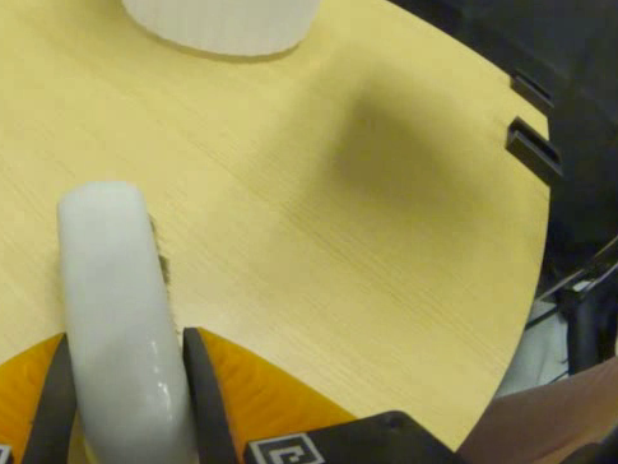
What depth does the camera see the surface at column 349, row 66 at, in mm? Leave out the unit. 304
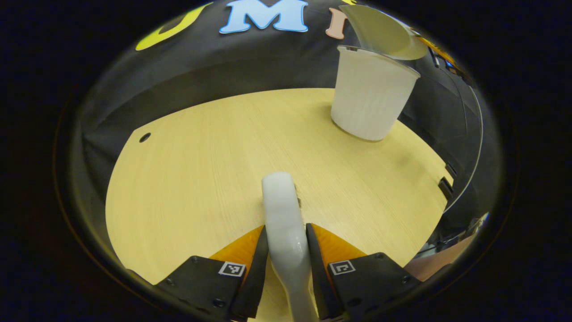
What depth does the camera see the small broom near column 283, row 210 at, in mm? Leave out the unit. 131
